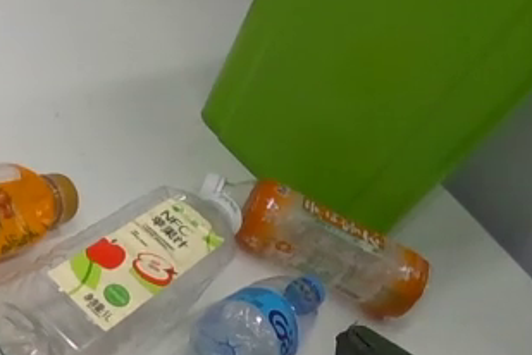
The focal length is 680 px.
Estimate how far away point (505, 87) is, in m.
0.503
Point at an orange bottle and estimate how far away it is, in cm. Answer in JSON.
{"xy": [290, 230], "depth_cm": 57.7}
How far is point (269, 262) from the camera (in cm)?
60.9
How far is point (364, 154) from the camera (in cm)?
59.5
